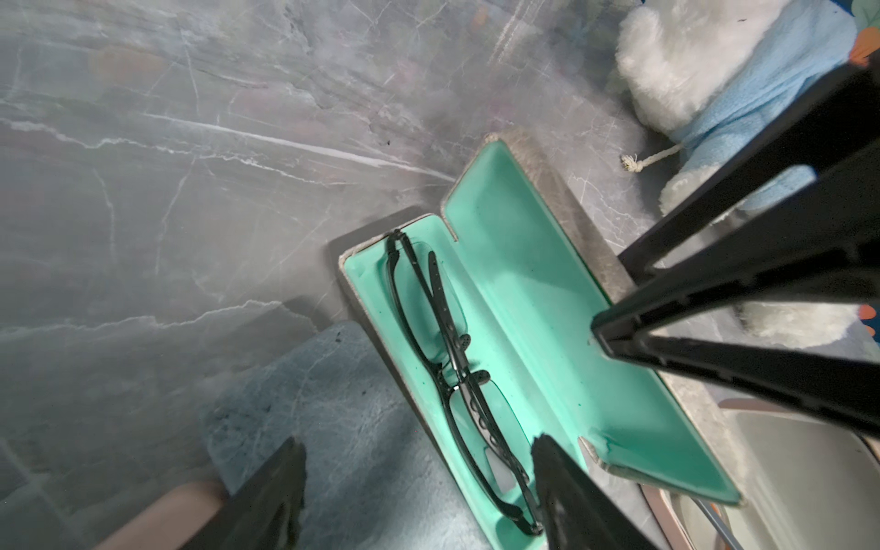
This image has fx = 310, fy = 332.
how far left-right is the teal case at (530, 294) relative to the hand
Measure in cm.
5.0 to the right
gripper pushed 10 cm where it points... still short of the teal case?
No
Determine the vertical component, in the gripper camera image, of the teal case's offset from the gripper's pointing line. Measure in cm.
1.0 up
